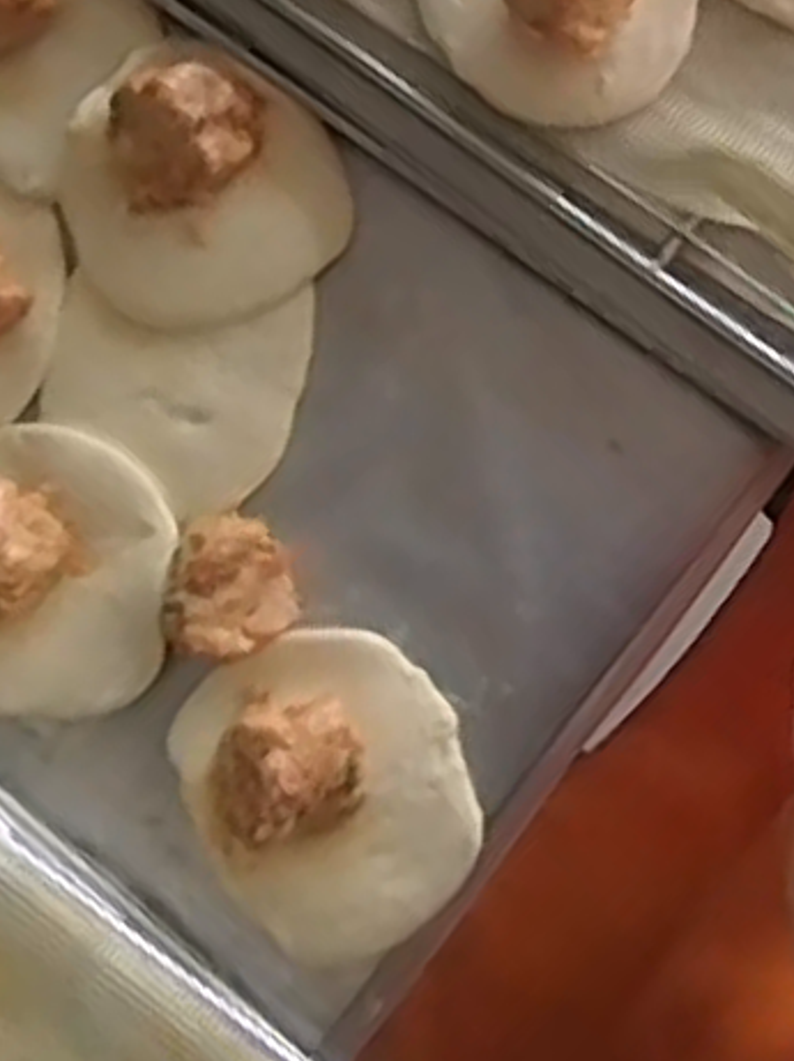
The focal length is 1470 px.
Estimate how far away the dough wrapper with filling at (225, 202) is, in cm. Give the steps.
Edges: (57, 193), (351, 193)
True size ≈ 9.3 cm
Size in pixels = 351 - 57 = 294 px
Distance from the camera = focal length · true size / size in pixels = 1470 · 9.3 / 294 = 46.5 cm
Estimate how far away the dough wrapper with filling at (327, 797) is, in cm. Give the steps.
Edges: (252, 653), (405, 940)
True size ≈ 9.7 cm
Size in pixels = √((405 - 252)² + (940 - 653)²) = 325 px
Distance from the camera = focal length · true size / size in pixels = 1470 · 9.7 / 325 = 43.9 cm
